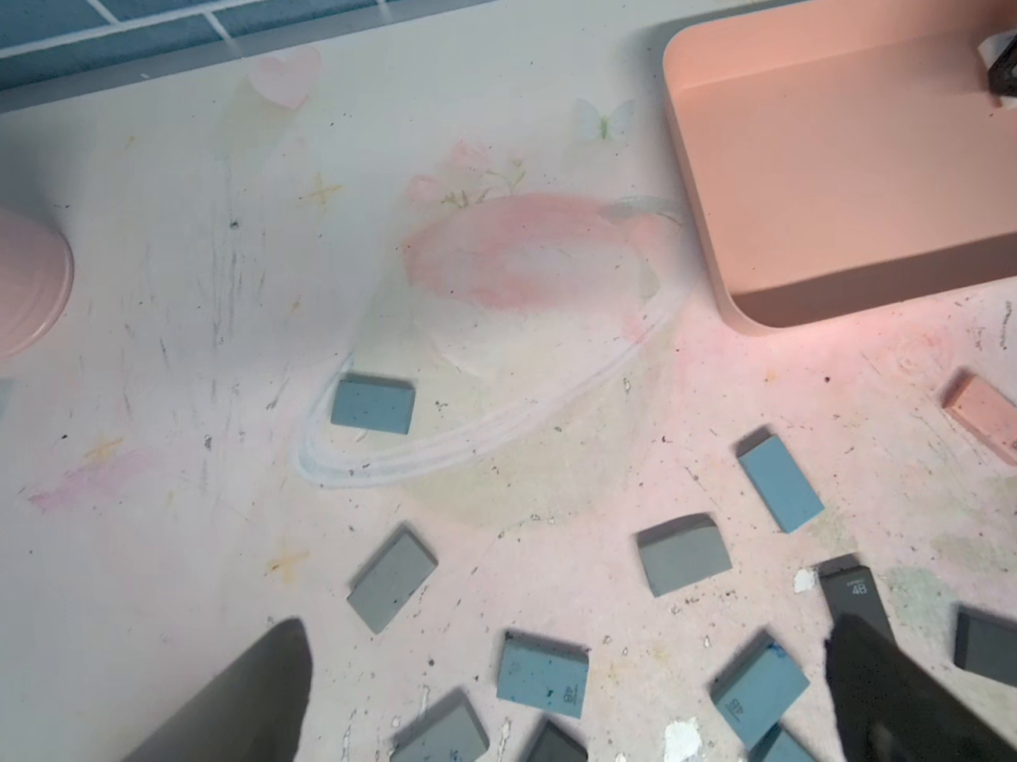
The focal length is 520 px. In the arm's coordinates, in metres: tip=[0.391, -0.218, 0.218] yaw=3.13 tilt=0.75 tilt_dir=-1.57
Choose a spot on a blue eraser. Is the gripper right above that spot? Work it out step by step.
Blue eraser: at (780, 483)
Where the gripper would land: (573, 535)
Offset right in the image ≈ 0.114 m
Offset up in the image ≈ 0.025 m
Image right, in the arm's axes = (cos(yaw), sin(yaw)) = (cos(3.13), sin(3.13)) = (-1.000, 0.012)
Image up, in the arm's axes = (-sin(yaw), cos(yaw)) = (-0.012, -1.000)
Move = offset right × image right + offset up × image up = 0.114 × (-1.000, 0.012) + 0.025 × (-0.012, -1.000) = (-0.114, -0.024) m
Target = tip + move = (0.391, -0.218) + (-0.114, -0.024) = (0.277, -0.242) m
Distance to move = √((-0.114)² + (-0.024)²) = 0.116 m
Lined up (within 0.02 m)? 0.116 ≥ 0.02, so no
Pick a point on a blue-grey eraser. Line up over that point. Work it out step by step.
Blue-grey eraser: at (546, 672)
Where the gripper would land: (573, 535)
Offset right in the image ≈ -0.014 m
Offset up in the image ≈ -0.062 m
Image right, in the arm's axes = (cos(yaw), sin(yaw)) = (cos(3.13), sin(3.13)) = (-1.000, 0.012)
Image up, in the arm's axes = (-sin(yaw), cos(yaw)) = (-0.012, -1.000)
Move = offset right × image right + offset up × image up = -0.014 × (-1.000, 0.012) + (-0.062) × (-0.012, -1.000) = (0.015, 0.062) m
Target = tip + move = (0.391, -0.218) + (0.015, 0.062) = (0.406, -0.156) m
Distance to move = √(0.015² + 0.062²) = 0.064 m
Lined up already (within 0.02 m)? 0.064 ≥ 0.02, so no
